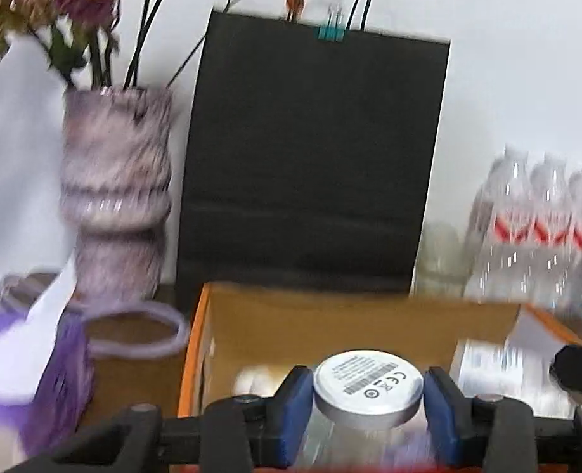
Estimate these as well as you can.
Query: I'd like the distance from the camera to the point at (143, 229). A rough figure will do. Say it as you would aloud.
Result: forty-nine centimetres
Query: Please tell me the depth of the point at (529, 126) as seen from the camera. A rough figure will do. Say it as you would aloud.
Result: fifty-seven centimetres
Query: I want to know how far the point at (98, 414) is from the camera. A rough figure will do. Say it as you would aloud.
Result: thirty-three centimetres
